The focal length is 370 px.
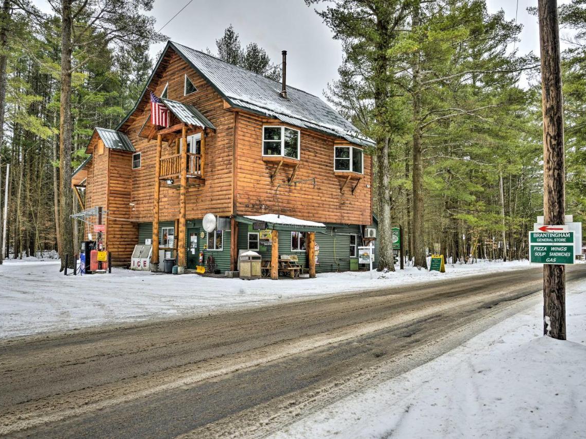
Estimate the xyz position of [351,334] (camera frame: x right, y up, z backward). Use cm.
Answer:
(100, -197, -637)

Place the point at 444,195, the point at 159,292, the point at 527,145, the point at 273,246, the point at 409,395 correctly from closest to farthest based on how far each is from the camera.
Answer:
the point at 409,395 < the point at 159,292 < the point at 273,246 < the point at 527,145 < the point at 444,195

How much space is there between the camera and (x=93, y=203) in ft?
76.9

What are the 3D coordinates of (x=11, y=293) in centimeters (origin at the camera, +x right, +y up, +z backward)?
(-802, -211, -1060)

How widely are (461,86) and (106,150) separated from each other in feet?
70.5

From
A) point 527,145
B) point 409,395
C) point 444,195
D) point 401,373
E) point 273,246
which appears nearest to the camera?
point 409,395

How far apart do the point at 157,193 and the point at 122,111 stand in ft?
50.6

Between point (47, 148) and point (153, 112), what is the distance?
27550 millimetres

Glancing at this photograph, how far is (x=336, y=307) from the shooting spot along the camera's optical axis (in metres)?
9.12

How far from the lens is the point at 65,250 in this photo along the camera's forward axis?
17712 mm

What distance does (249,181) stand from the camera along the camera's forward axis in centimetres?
1765

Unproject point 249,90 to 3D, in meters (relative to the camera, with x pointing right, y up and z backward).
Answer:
(-2.32, 6.92, -19.92)

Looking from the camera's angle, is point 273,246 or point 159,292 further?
point 273,246

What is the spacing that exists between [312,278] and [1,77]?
2107 centimetres

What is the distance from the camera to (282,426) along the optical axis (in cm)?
319

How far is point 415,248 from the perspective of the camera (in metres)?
22.0

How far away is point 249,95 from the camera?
19.0 meters

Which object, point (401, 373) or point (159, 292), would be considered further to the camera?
point (159, 292)

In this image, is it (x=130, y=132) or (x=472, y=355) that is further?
(x=130, y=132)

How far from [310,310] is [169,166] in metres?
12.9

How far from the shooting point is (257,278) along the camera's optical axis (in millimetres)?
16481

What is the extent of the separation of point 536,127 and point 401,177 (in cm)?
1051

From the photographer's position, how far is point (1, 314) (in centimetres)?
773
